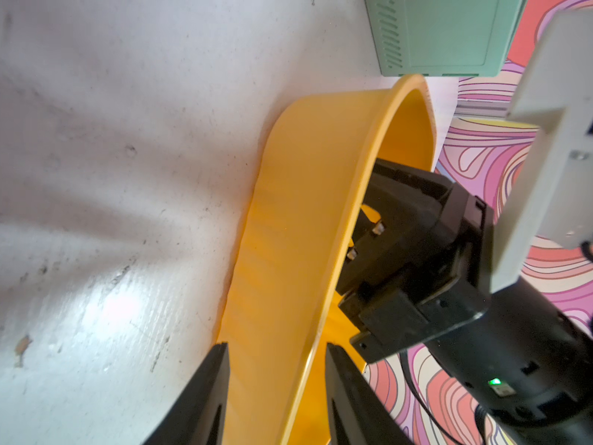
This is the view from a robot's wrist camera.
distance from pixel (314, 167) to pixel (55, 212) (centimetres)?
9.4
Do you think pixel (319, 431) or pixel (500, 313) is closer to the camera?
pixel (500, 313)
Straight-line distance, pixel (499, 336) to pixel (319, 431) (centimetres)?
16.1
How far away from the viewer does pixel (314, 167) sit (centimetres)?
11.2
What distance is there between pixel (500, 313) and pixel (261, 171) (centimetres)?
13.2
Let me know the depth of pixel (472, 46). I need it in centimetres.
18.3
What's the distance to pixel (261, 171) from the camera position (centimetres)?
13.4
